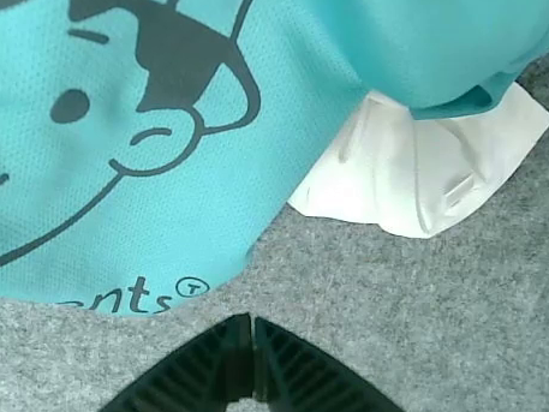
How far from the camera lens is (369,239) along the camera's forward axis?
0.230 m

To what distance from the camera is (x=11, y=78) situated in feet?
0.372

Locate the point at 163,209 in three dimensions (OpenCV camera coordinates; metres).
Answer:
(-0.033, 0.001, 0.164)

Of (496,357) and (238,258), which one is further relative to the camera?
(496,357)

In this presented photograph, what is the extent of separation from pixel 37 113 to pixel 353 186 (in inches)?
4.59

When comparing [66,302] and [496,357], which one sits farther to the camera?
[496,357]

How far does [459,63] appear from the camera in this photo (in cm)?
12.3

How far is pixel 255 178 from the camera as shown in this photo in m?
0.160

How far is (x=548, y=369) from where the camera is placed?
9.08 inches

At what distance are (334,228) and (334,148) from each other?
0.049m

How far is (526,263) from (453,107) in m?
0.082

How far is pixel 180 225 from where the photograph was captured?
0.167 metres

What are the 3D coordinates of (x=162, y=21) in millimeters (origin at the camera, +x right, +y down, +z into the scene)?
(-24, -40, 120)

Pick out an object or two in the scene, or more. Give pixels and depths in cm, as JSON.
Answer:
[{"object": "teal shirt", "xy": [141, 103], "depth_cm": 13.8}]

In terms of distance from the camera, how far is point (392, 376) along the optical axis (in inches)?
9.48

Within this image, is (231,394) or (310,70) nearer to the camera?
(231,394)

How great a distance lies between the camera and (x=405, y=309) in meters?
0.234

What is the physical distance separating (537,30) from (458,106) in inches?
2.08
